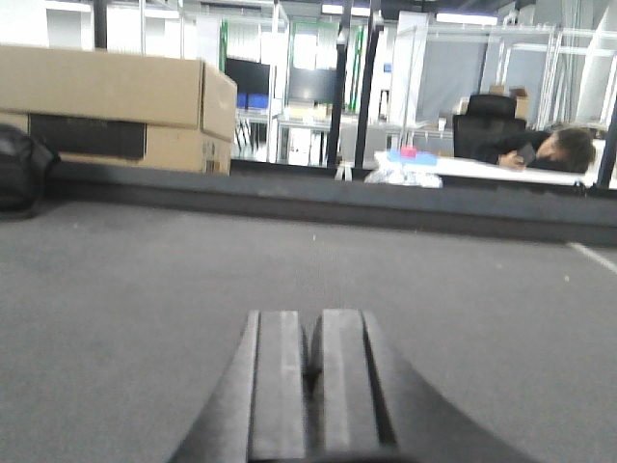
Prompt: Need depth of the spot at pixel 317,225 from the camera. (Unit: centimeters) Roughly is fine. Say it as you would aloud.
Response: Ninety centimetres.

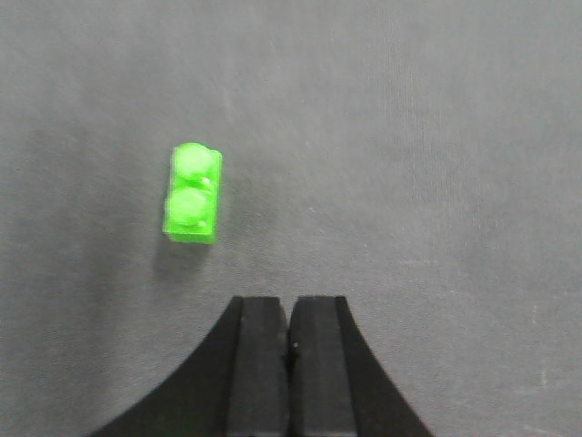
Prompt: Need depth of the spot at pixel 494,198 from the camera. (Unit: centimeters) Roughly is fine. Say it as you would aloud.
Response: Thirty-six centimetres.

